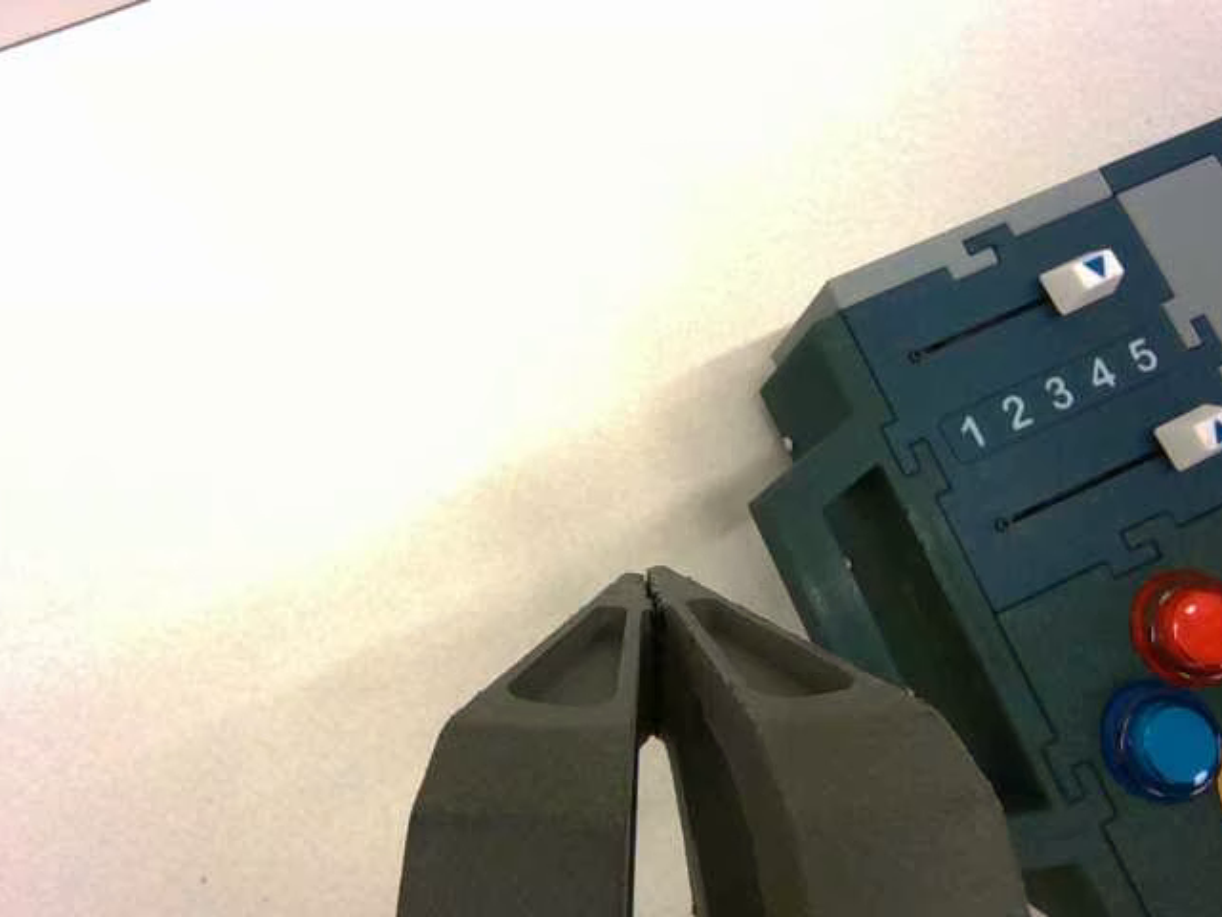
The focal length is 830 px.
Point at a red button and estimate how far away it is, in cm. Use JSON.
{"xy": [1186, 621], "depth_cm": 22.7}
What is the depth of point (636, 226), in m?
0.347
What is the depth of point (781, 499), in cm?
24.0
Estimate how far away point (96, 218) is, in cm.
34.3
